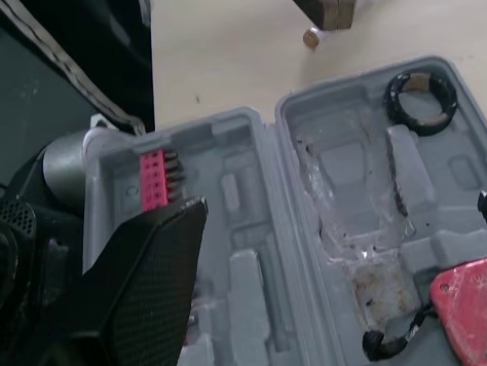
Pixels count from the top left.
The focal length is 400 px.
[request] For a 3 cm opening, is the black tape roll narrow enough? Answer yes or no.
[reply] No
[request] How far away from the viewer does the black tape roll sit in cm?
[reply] The black tape roll sits about 25.9 cm away.
